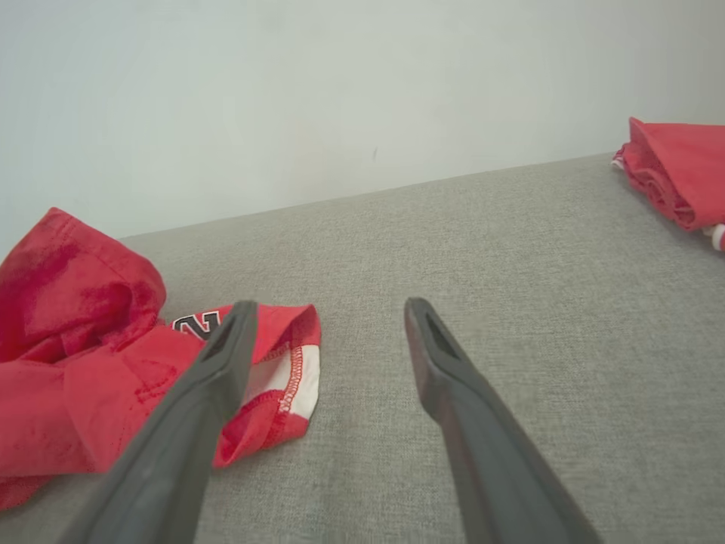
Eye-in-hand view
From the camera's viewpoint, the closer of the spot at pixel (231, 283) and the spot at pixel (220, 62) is the spot at pixel (231, 283).
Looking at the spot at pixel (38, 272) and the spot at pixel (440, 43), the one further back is the spot at pixel (440, 43).
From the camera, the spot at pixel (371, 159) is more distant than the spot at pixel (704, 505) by 458 millimeters.
